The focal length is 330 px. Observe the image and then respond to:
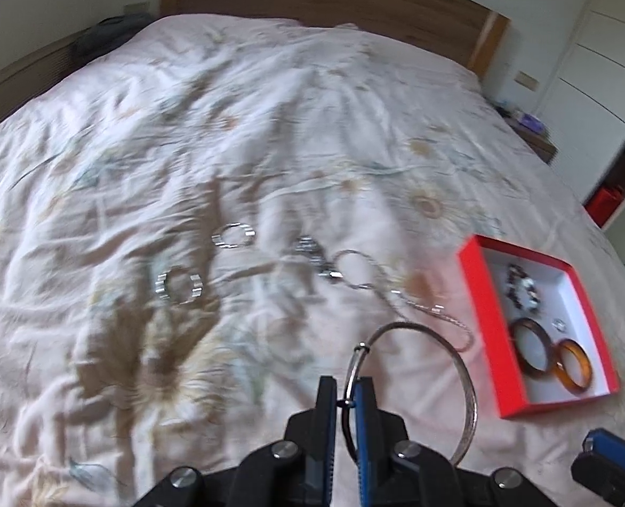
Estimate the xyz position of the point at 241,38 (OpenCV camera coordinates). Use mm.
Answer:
(-297, -855, 1066)

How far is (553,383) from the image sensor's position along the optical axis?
0.901 ft

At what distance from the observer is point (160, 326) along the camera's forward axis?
0.828 feet

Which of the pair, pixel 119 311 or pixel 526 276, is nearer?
pixel 119 311

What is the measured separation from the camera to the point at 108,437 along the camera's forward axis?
17.2 cm

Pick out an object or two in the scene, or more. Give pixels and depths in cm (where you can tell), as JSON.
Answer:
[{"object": "bed", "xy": [245, 128], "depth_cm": 47.4}, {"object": "bangle", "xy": [463, 384]}]

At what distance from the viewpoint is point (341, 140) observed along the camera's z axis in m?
0.537

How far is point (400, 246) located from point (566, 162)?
1.802 metres

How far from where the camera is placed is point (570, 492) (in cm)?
17.4

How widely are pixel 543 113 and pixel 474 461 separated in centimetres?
226.4

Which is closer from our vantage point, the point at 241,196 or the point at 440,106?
the point at 241,196

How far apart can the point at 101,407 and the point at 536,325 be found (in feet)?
1.460

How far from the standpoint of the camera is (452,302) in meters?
0.334

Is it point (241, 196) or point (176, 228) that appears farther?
point (241, 196)

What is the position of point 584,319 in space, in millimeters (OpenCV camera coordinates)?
(372, 78, 329)

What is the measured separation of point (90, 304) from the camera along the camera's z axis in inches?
9.27

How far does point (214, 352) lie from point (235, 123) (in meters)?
0.406

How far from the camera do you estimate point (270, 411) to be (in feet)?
0.746
